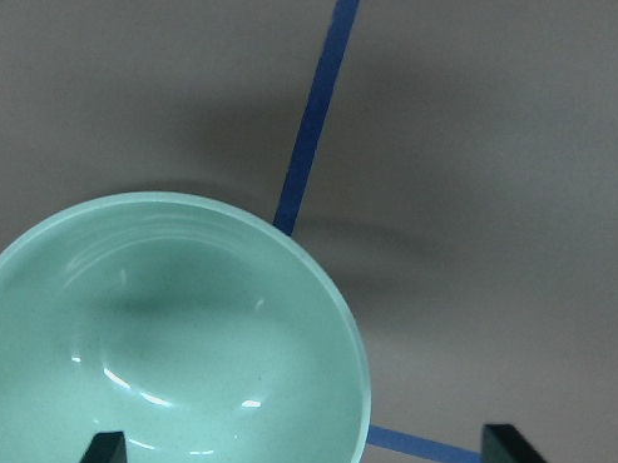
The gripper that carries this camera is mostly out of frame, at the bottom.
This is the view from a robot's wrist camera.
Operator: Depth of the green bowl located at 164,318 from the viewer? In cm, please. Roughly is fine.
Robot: 26
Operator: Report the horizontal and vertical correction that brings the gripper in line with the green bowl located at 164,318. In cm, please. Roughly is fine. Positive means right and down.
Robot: [-5, -1]
